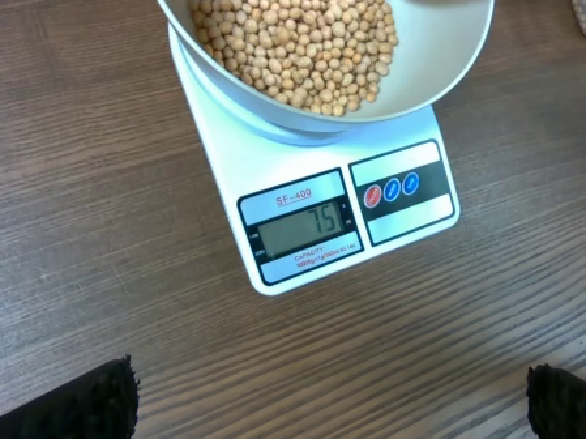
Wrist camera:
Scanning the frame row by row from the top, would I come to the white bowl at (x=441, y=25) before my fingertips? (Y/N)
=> Y.
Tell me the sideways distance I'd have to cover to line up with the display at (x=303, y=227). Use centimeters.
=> Roughly 2.4 cm left for the display at (x=303, y=227).
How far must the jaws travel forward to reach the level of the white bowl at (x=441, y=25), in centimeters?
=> About 19.2 cm, forward only.
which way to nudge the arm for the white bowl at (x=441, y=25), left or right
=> Hmm, right.
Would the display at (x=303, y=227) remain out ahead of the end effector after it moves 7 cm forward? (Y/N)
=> Y.
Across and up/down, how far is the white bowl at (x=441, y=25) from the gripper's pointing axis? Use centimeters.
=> You'd move 5.5 cm right and 7.4 cm up.
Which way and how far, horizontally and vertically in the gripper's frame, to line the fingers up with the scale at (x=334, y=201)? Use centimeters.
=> It's 0.5 cm left and 2.5 cm down.
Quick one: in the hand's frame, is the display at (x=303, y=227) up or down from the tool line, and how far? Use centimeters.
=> Move the gripper 3.7 cm down.
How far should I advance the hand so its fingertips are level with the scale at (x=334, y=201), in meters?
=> 0.176 m.
